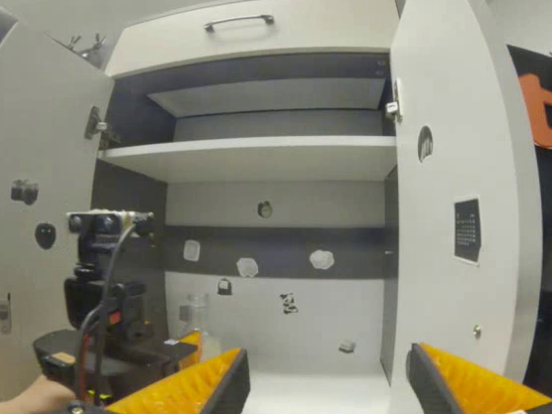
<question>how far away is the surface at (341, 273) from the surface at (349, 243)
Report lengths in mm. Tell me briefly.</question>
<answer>Close to 72 millimeters.</answer>
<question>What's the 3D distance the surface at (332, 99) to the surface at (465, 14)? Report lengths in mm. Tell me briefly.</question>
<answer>Around 489 millimeters.</answer>
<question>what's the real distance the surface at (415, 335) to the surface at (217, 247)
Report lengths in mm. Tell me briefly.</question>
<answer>Somewhere around 493 millimeters.</answer>
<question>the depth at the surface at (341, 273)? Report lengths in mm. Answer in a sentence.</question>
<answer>That's 626 millimeters.</answer>
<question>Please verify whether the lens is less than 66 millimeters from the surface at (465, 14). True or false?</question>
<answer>False.</answer>
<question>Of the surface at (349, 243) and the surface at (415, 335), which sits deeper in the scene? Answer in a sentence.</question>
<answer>I'd go with the surface at (349, 243).</answer>
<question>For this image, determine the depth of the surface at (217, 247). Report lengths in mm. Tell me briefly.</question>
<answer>682 millimeters or so.</answer>
